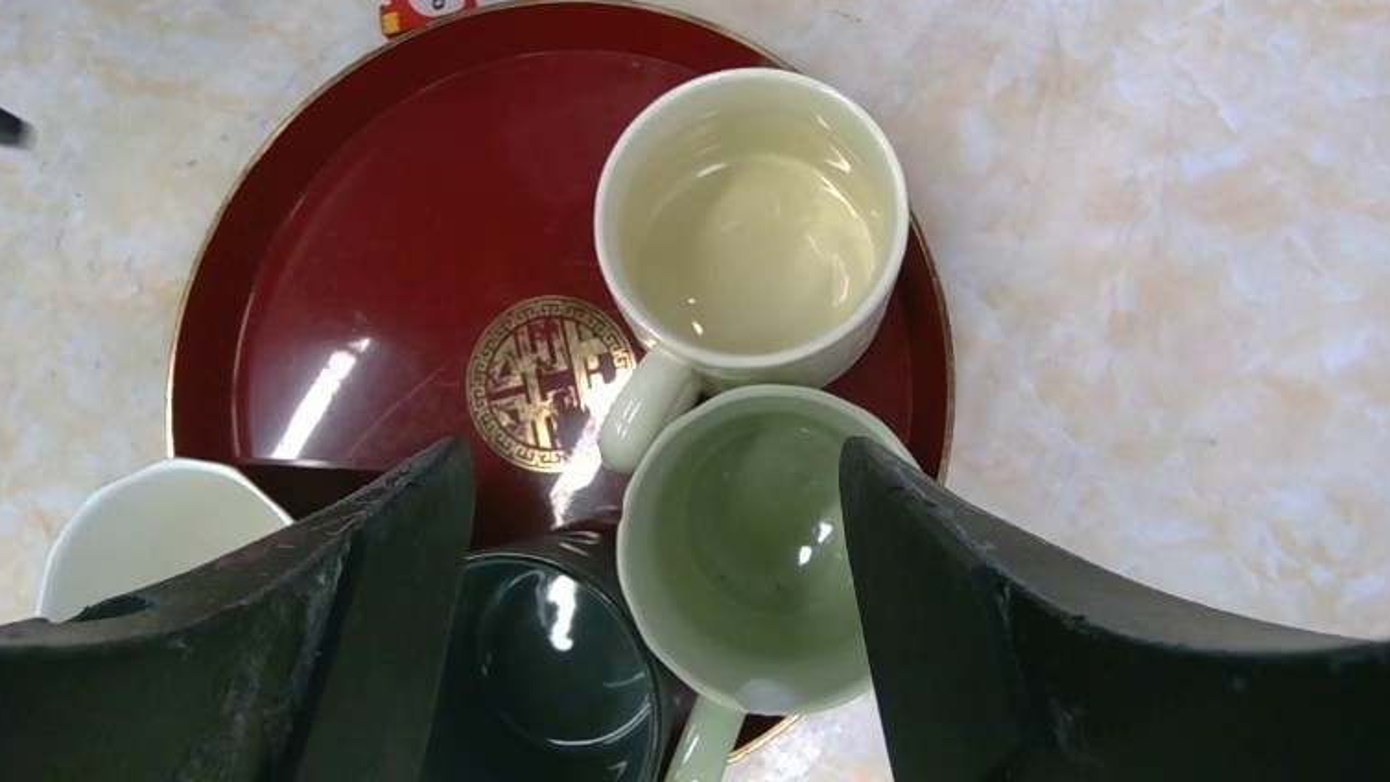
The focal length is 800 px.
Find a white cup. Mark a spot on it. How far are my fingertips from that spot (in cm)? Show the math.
Where the fingertips would meet: pixel (655, 455), depth: about 14.9 cm
White cup: pixel (749, 196), depth: about 31.8 cm
Ahead = object depth - fingertip depth = 31.8 - 14.9 = 16.9 cm
Right of the fingertips: about 3.3 cm
Down from the fingertips: about -8.0 cm
Distance = sqrt(ahead^2 + right^2 + down^2) = sqrt(16.9^2 + 3.3^2 + (-8.0)^2) = 19.0 cm
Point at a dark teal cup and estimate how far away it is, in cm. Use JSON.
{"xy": [559, 690], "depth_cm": 29.3}
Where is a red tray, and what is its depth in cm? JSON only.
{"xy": [397, 321], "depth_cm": 33.2}
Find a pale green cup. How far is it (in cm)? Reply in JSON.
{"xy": [732, 568], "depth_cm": 25.4}
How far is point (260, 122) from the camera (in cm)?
35.5
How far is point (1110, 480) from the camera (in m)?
0.292
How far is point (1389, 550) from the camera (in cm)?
27.7
